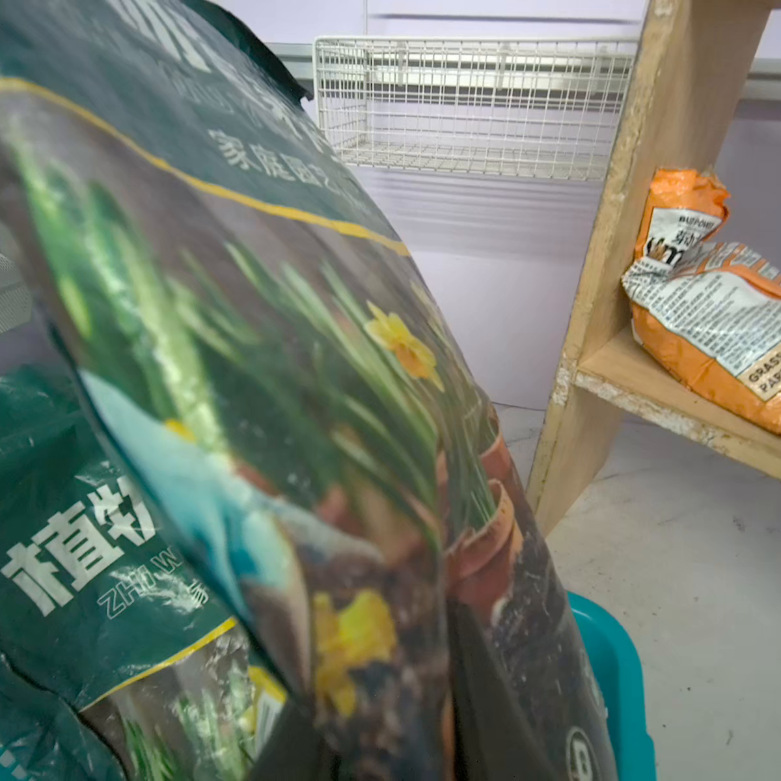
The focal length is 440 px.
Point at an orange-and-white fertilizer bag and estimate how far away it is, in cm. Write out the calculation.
Position in the image: (724, 321)
Opposite edges: (657, 359), (776, 268)
Span in the image = sqrt((776 - 657)^2 + (359 - 268)^2) = 150 px
Real span ≈ 9.8 cm
Distance = focal length * real span / span in the image = 440 * 9.8 / 150 = 28.7 cm
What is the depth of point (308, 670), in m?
0.058
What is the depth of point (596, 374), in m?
0.298
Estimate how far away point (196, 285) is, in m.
0.065
